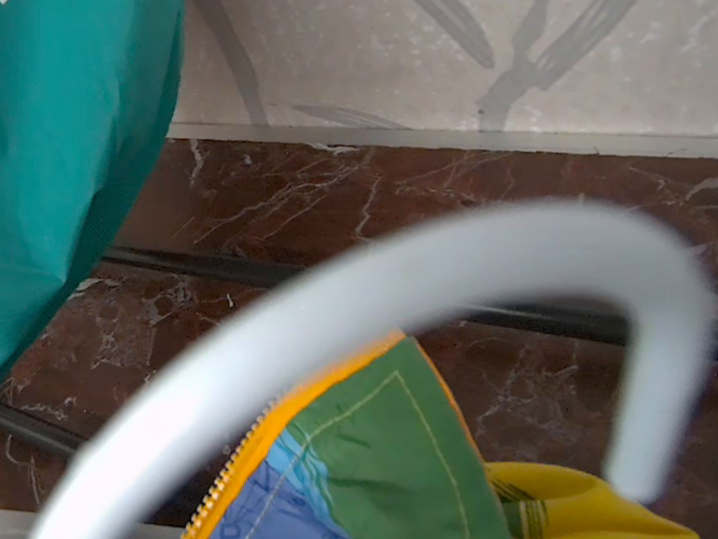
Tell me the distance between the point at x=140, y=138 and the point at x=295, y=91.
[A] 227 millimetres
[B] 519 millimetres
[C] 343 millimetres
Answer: [C] 343 millimetres
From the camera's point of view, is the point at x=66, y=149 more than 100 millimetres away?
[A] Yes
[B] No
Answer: [A] Yes
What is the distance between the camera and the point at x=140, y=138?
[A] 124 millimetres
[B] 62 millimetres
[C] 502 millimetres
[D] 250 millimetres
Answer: [D] 250 millimetres
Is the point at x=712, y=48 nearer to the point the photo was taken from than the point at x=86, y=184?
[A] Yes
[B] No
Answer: [B] No
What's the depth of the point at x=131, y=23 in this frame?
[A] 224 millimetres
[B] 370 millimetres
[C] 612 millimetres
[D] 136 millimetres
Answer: [A] 224 millimetres
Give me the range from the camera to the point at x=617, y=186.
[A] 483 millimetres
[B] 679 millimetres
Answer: [A] 483 millimetres
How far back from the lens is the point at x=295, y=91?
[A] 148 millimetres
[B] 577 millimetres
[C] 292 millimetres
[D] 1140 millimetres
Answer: [B] 577 millimetres
